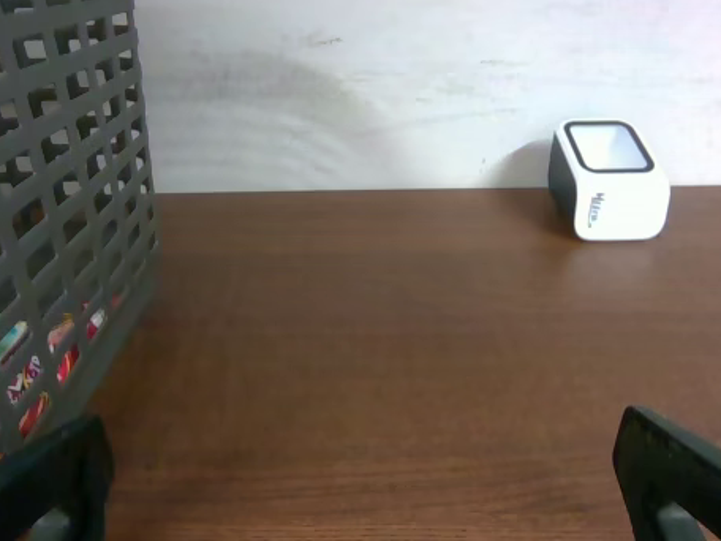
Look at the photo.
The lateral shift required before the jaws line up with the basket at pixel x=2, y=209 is 15.8 cm to the left.
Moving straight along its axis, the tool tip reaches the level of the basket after 13.6 cm.
